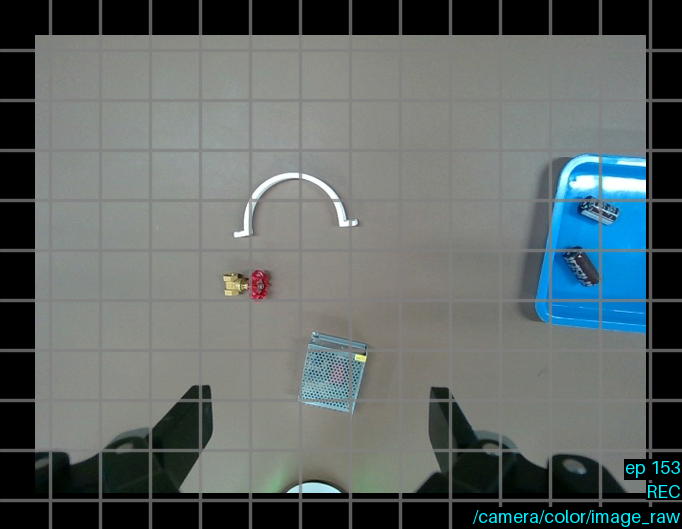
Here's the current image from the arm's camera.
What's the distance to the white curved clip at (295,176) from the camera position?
582mm
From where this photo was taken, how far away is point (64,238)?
641mm
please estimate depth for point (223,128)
589mm
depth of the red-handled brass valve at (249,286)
601mm
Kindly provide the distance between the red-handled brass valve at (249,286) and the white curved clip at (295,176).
191mm
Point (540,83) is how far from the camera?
548mm
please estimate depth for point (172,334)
664mm
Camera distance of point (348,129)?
578mm
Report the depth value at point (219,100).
581mm
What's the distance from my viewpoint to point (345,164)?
589mm
